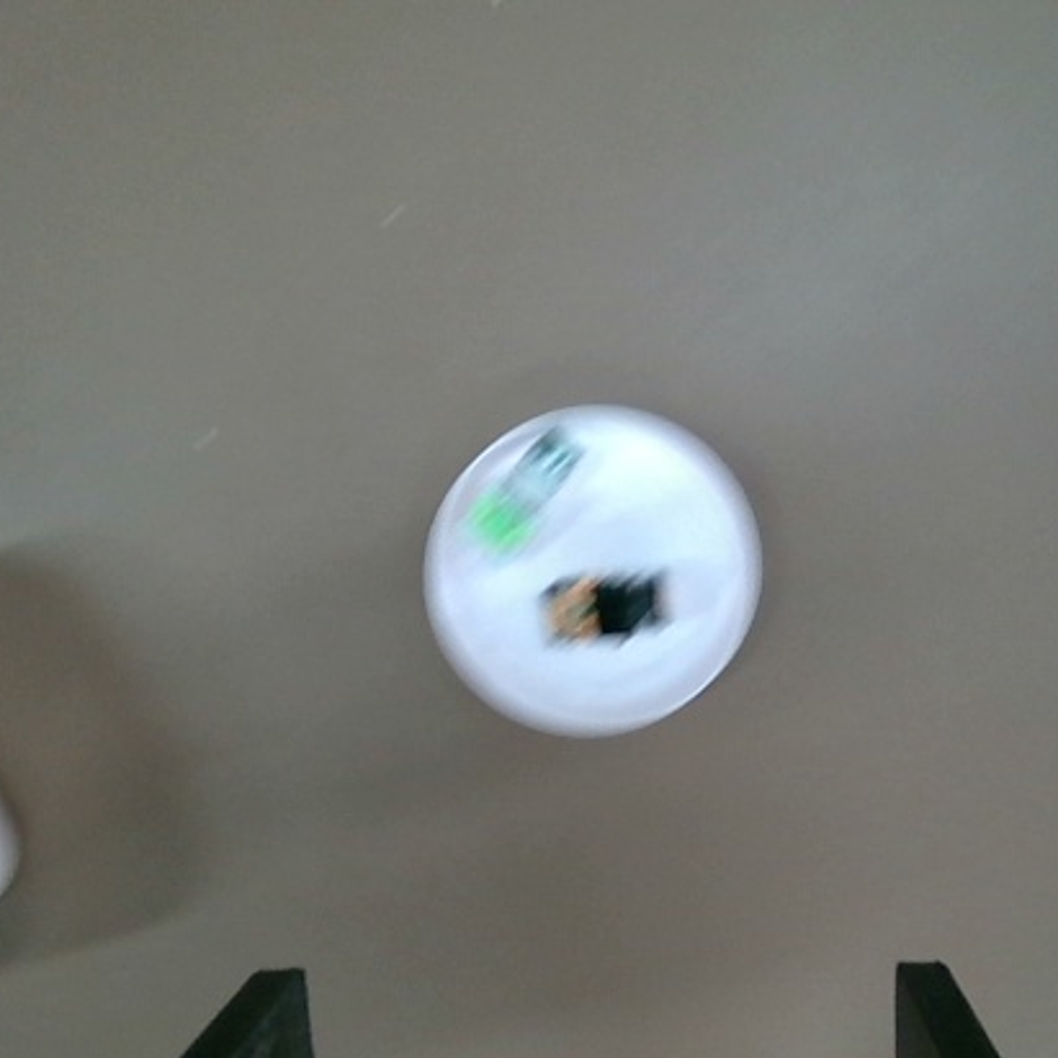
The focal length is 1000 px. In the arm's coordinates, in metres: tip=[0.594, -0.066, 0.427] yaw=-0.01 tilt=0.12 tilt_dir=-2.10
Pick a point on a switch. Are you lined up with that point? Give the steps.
Switch: at (608, 601)
Spot straight below the gripper: (685, 564)
Error right in the picture ≈ -0.045 m
Error up in the picture ≈ -0.021 m
Picture right, in the arm's axes = (cos(yaw), sin(yaw)) = (cos(-0.01), sin(-0.01)) = (1.000, -0.010)
Picture up, in the arm's axes = (-sin(yaw), cos(yaw)) = (0.010, 1.000)
Move = error right × picture right + error up × picture up = -0.045 × (1.000, -0.010) + (-0.021) × (0.010, 1.000) = (-0.045, -0.021) m
New position = tip + move = (0.594, -0.066) + (-0.045, -0.021) = (0.549, -0.087) m
Distance to move = √((-0.045)² + (-0.021)²) = 0.050 m
Lined up (within 0.02 m)? 0.050 ≥ 0.02, so no
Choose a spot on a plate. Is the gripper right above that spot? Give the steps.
Plate: at (678, 516)
Spot straight below the gripper: (685, 564)
Error right in the picture ≈ -0.004 m
Error up in the picture ≈ 0.028 m
Picture right, in the arm's axes = (cos(yaw), sin(yaw)) = (cos(-0.01), sin(-0.01)) = (1.000, -0.010)
Picture up, in the arm's axes = (-sin(yaw), cos(yaw)) = (0.010, 1.000)
Move = error right × picture right + error up × picture up = -0.004 × (1.000, -0.010) + 0.028 × (0.010, 1.000) = (-0.004, 0.028) m
New position = tip + move = (0.594, -0.066) + (-0.004, 0.028) = (0.590, -0.038) m
Distance to move = √((-0.004)² + 0.028²) = 0.028 m
Lined up (within 0.02 m)? 0.028 ≥ 0.02, so no
